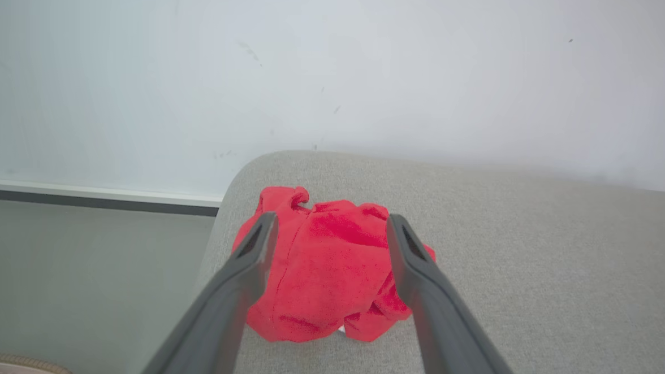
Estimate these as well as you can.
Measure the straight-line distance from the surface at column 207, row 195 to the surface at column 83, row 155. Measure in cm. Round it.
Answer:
26
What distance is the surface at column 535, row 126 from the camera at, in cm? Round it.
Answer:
50
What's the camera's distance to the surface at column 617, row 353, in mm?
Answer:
227
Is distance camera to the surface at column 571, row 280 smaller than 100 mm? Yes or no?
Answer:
No
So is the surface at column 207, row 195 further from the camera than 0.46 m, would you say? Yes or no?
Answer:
Yes
